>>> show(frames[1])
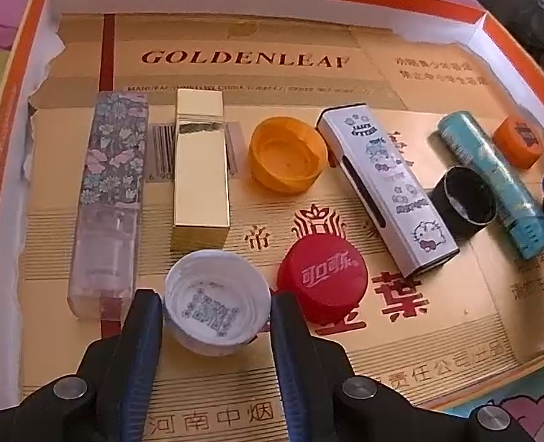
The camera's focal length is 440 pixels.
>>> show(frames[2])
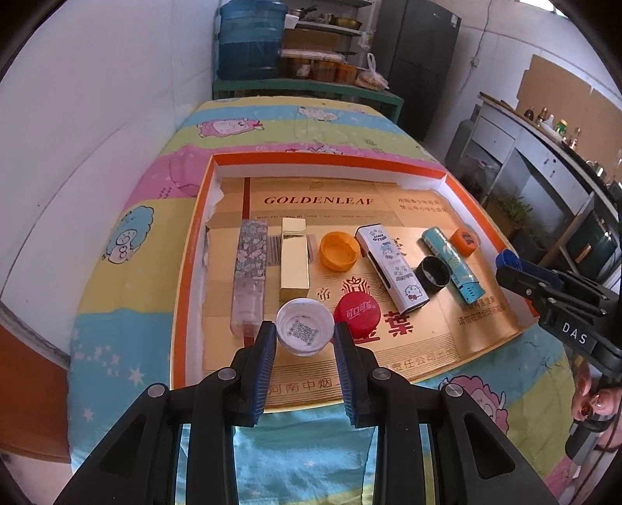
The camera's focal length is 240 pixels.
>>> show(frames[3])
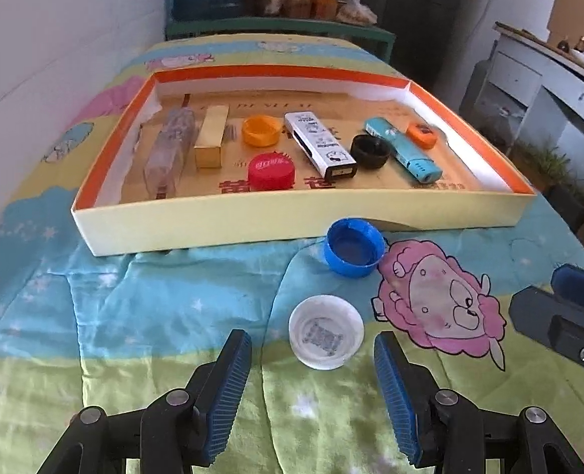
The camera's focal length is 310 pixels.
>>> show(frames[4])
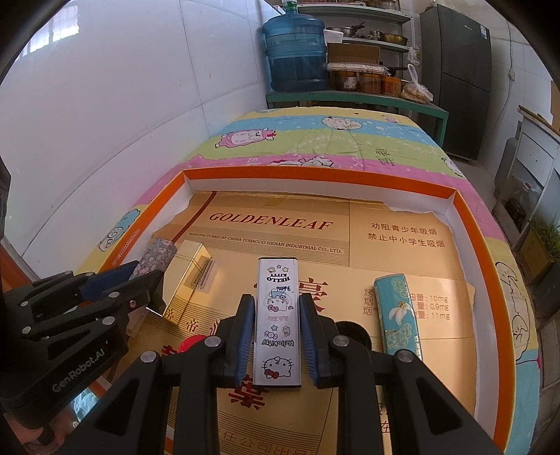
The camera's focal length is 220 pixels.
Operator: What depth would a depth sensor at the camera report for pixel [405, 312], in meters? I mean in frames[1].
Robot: 0.157
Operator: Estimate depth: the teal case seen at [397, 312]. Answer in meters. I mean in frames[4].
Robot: 0.105
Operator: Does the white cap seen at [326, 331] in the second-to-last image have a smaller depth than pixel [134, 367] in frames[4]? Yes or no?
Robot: no
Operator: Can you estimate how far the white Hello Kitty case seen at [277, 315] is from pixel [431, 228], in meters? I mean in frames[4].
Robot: 0.158
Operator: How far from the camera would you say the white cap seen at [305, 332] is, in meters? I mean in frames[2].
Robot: 0.124
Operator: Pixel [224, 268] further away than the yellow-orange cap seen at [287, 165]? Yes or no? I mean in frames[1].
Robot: no
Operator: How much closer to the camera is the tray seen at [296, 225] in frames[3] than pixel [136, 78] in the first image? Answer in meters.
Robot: 0.031
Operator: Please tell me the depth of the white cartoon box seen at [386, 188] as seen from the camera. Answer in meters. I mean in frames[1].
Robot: 0.169
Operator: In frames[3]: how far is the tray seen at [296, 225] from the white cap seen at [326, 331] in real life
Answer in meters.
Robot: 0.058
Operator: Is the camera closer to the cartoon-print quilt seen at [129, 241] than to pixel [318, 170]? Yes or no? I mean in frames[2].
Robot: yes
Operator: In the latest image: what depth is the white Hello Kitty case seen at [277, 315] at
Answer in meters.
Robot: 0.115
